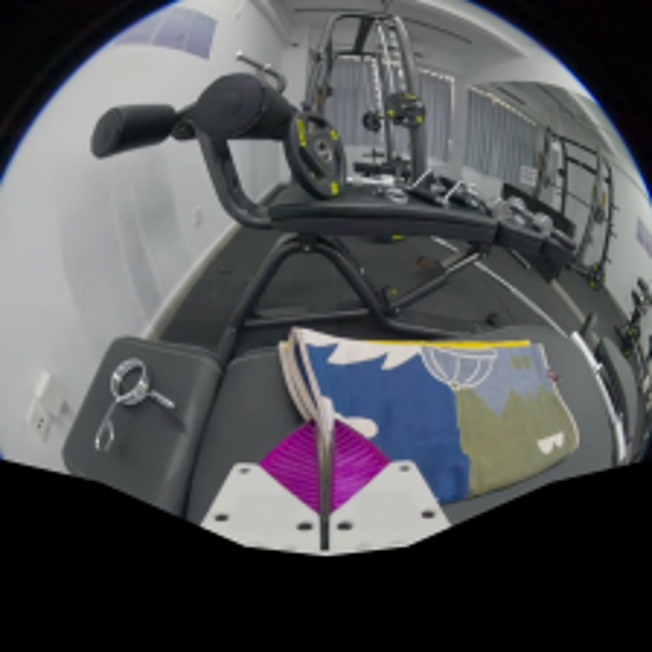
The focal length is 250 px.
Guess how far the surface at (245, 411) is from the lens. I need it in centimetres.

24.2

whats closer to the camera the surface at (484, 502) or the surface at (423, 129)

surface at (484, 502)

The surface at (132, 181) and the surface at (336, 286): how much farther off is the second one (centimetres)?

73.8

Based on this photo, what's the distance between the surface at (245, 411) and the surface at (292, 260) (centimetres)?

143.7

